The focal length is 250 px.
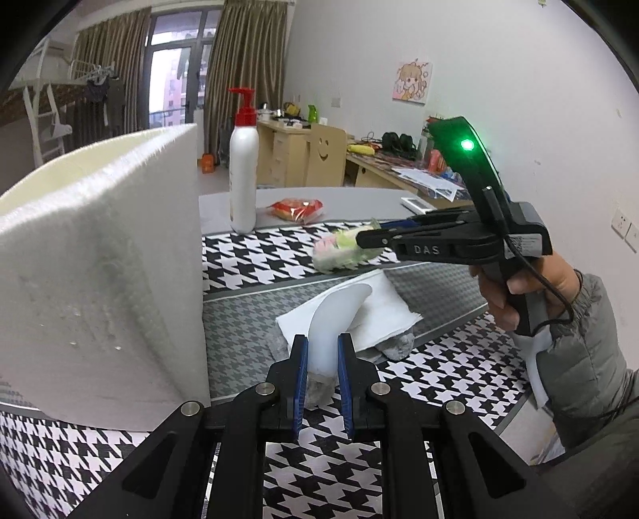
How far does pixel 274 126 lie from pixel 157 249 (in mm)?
2054

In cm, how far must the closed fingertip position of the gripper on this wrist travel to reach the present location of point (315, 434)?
7.6

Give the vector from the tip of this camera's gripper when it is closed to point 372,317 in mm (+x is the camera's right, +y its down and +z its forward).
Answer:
(45, 0, 79)

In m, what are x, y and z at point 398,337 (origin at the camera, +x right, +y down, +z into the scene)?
(0.066, 0.051, 0.200)

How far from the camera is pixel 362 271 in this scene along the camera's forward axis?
0.303 m

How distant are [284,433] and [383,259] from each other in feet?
0.967

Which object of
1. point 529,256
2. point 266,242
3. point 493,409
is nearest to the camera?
point 529,256

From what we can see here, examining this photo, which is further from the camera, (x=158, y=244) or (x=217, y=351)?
(x=217, y=351)

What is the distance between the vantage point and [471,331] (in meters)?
0.247

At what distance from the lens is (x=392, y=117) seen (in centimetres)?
135.3

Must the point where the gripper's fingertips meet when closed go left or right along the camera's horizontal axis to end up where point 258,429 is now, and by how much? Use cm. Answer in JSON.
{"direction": "left", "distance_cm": 1.7}

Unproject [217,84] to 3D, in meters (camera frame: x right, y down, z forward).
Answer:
(-1.431, -2.656, 2.373)

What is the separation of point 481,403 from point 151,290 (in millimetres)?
259

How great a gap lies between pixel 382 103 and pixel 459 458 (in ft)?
6.247

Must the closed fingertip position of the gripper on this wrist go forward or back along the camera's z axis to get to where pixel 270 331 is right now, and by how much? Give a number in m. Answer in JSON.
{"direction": "forward", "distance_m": 0.082}

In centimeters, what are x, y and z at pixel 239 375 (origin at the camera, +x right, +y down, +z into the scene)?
(-6.4, 7.6, 17.4)

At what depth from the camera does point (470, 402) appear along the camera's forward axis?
0.174m

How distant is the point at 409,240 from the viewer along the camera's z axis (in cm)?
17.2

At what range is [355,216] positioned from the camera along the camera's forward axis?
0.428 m

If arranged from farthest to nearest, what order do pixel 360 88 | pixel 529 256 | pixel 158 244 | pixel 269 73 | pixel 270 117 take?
pixel 269 73 > pixel 270 117 > pixel 360 88 > pixel 529 256 > pixel 158 244

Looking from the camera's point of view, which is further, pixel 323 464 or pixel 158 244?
pixel 323 464

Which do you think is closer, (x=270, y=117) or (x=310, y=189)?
(x=310, y=189)

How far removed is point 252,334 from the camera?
0.678 feet

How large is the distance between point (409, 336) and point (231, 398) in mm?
154

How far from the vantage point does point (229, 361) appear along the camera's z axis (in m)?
0.182

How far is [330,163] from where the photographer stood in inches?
42.62

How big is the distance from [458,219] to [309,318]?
0.155 meters
